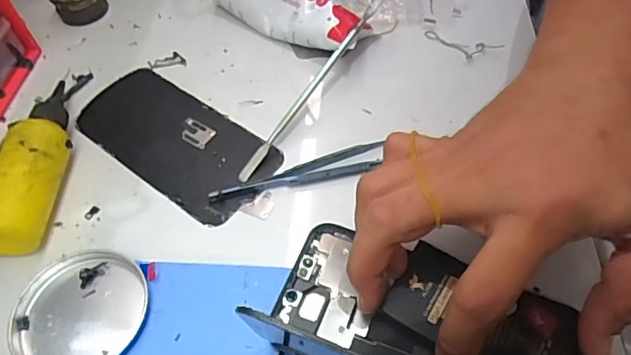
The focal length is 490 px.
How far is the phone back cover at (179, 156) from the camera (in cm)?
32.9
